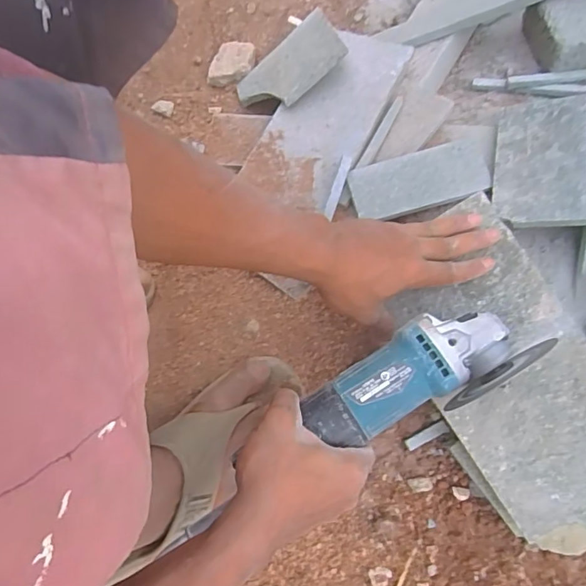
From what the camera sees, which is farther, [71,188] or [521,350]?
[521,350]

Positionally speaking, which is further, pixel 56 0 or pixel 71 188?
pixel 56 0

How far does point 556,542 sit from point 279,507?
0.320 meters

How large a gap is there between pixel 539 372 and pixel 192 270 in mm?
408

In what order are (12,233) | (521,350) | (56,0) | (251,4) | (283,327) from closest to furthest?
(12,233) < (56,0) < (521,350) < (283,327) < (251,4)

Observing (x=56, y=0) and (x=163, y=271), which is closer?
(x=56, y=0)

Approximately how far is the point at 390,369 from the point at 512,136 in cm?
32.9

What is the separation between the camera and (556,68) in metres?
0.587

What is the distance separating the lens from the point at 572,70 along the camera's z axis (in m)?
0.584

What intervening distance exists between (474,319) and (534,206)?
18.8cm

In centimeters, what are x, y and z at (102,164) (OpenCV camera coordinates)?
(-6.3, -4.2, 16.0)

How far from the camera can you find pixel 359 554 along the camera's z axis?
1.543 feet

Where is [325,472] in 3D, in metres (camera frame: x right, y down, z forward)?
(0.023, 0.131, 0.344)

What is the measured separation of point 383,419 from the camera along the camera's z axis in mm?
379

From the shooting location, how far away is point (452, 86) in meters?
0.643

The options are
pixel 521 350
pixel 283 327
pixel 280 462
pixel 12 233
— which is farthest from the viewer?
pixel 283 327

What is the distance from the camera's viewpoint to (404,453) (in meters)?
0.500

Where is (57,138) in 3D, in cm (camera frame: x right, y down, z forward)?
(-7.1, -4.7, 14.7)

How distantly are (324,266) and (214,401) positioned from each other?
6.99 inches

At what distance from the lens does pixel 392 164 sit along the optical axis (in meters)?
0.543

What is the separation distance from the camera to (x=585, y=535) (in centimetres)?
45.6

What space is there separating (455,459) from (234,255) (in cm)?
33.4

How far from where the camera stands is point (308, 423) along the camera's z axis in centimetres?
37.7
